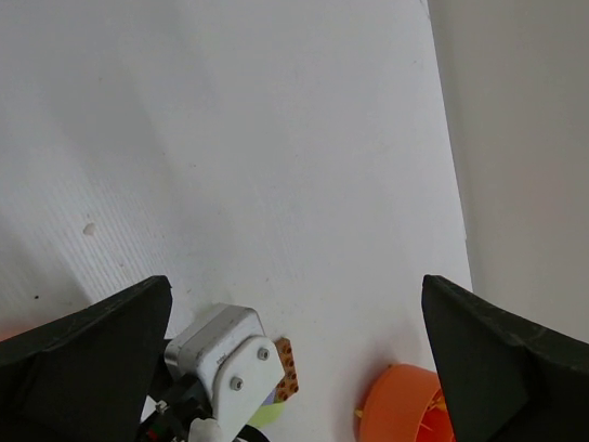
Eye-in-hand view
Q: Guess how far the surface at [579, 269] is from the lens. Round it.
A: 67 cm.
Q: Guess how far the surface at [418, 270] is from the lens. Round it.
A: 63 cm.
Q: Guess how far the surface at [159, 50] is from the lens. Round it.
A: 33 cm.
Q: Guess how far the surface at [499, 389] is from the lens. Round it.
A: 8 cm.
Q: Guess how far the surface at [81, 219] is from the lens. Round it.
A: 30 cm.
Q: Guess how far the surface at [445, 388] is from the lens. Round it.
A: 12 cm.
